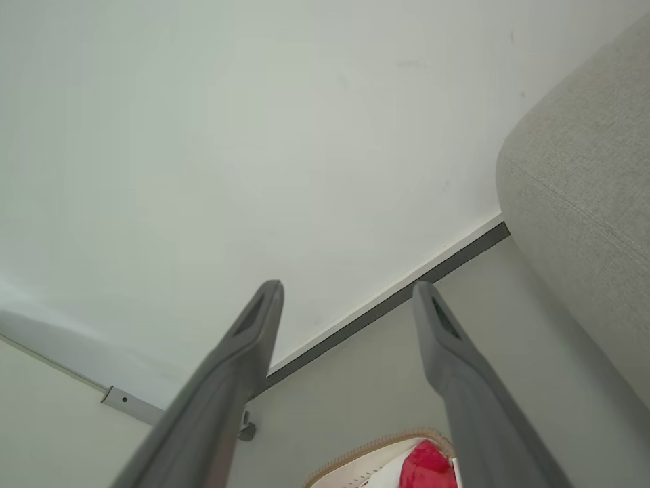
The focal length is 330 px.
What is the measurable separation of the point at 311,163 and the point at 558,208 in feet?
1.580

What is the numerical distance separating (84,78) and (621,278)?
819 mm

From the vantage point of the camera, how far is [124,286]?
2.832ft

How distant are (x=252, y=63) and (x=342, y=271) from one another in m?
0.466

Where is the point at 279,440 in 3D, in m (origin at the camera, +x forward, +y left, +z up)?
(0.848, 0.123, -0.520)

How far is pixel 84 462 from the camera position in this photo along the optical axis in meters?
0.733

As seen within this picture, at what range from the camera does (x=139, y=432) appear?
0.833m

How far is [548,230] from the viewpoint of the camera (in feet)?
1.002

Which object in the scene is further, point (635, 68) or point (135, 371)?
point (135, 371)

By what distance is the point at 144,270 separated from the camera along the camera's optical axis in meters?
0.834

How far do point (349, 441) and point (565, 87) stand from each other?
2.342ft

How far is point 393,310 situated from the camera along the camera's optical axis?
86.6 centimetres

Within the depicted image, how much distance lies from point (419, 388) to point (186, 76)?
0.729 m

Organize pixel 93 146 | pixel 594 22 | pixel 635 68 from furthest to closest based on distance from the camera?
pixel 93 146 → pixel 594 22 → pixel 635 68

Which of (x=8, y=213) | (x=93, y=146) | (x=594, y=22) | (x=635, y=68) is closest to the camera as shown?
(x=635, y=68)

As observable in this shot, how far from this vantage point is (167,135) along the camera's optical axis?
669mm

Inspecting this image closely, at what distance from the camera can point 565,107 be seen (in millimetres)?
326

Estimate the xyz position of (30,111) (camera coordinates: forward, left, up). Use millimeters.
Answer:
(653, 550, 247)

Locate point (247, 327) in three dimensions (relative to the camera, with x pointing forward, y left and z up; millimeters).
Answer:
(89, 21, -22)

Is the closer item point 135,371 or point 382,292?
point 382,292

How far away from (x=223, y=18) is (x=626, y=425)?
84.0 centimetres

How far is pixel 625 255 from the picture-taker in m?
0.214

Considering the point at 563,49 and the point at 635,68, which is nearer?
the point at 635,68
